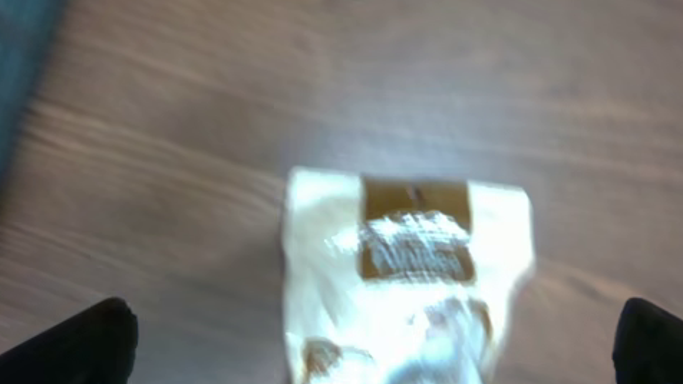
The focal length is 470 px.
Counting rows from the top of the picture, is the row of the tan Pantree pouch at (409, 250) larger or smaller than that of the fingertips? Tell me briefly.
The row number is smaller for the tan Pantree pouch at (409, 250).
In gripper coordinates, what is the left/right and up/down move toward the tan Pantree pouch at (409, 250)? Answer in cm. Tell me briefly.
Move 2.7 cm to the right and 10.6 cm down.
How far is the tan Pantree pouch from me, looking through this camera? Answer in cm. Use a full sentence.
Along the camera's viewing axis, the tan Pantree pouch is 29.1 cm out.
